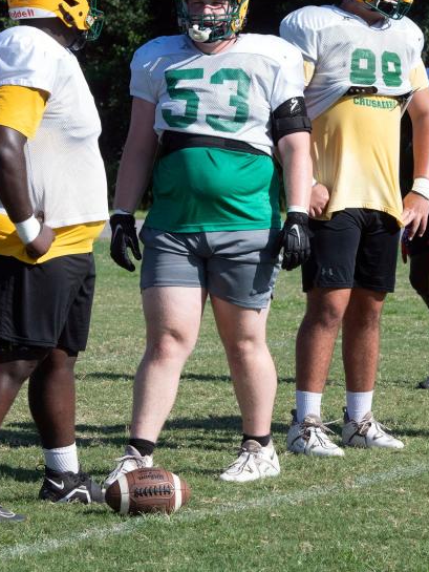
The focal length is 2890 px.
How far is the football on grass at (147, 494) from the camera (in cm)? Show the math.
Opposite edges: (104, 493), (189, 488)
True size ≈ 30.7 cm
Apparent size = √((189 − 104)² + (493 − 488)²) = 85 px
Depth = focal length × true size ÷ apparent size = 2890 × 30.7 ÷ 85 = 1043.8 cm
